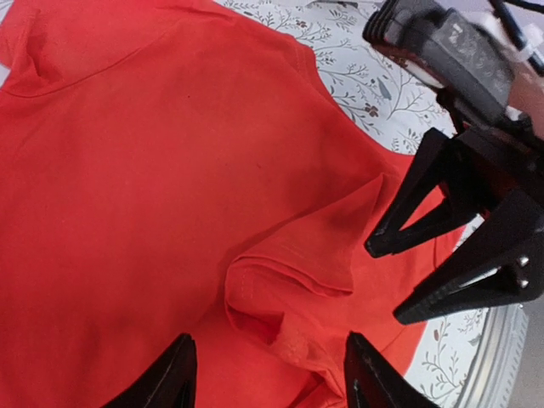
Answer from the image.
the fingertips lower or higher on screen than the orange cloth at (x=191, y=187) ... lower
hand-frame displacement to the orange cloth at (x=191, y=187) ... 4.8 cm to the left, 2.0 cm up and 9.6 cm forward
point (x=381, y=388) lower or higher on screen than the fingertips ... lower
